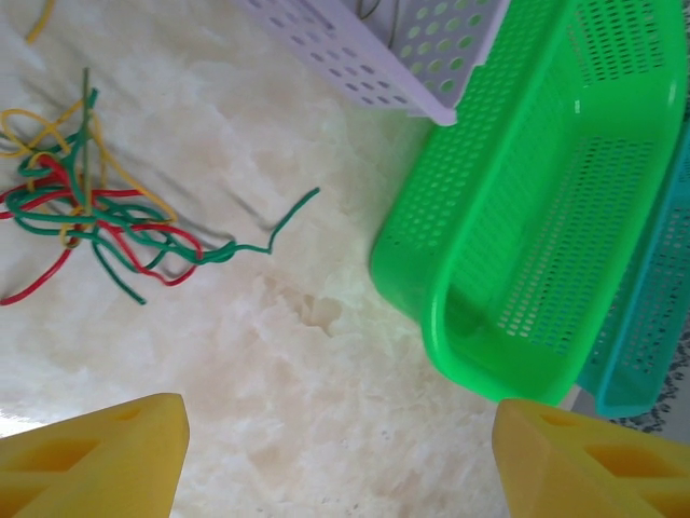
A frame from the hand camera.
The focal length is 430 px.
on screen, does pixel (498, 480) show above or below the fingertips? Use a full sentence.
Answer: In the picture, pixel (498, 480) is below the fingertips.
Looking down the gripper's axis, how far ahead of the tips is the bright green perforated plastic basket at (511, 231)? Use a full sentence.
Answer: In the gripper's forward direction, the gap from the tips to the bright green perforated plastic basket at (511, 231) measures 13.8 inches.
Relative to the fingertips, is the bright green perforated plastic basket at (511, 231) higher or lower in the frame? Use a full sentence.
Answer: The bright green perforated plastic basket at (511, 231) is higher in the frame.
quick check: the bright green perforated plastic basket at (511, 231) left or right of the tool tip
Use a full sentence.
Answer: The lateral correction needed for the bright green perforated plastic basket at (511, 231) is to the right.
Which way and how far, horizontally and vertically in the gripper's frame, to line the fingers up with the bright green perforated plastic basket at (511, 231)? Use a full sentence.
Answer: Move the gripper 7.1 inches to the right and 3.8 inches down.
